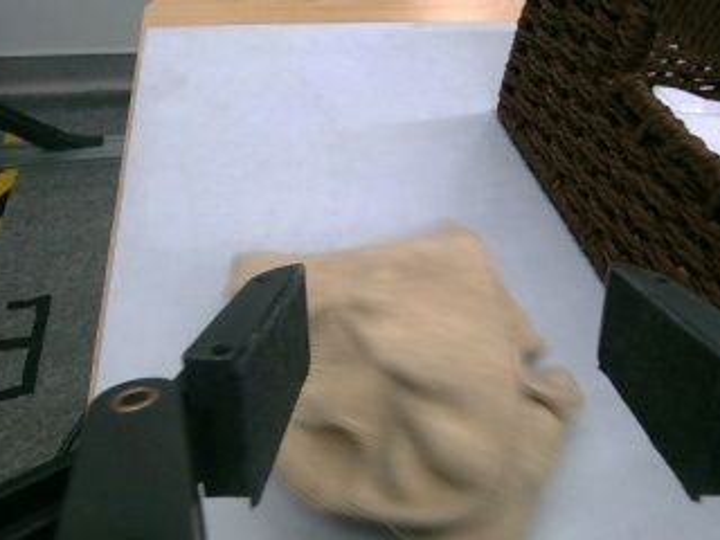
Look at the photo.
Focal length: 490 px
Who's closer to the camera, the spot at pixel <349, 57> or the tan cloth located at <412, 372>? Answer: tan cloth located at <412, 372>
The spot at pixel <606, 464> further away than the brown wicker basket located at <624, 169>? True or false? Answer: False.
how much behind the spot at pixel <246, 347> is the spot at pixel <550, 437>
(Unit: meters) A rough figure will do. Answer: 0.09
Is the spot at pixel <237, 32> located more distant from the camera compared to the spot at pixel <356, 201>? True or false? Answer: True.
From the camera, how far is the spot at pixel <642, 41>, in meters? A rough figure will do. Answer: 0.17
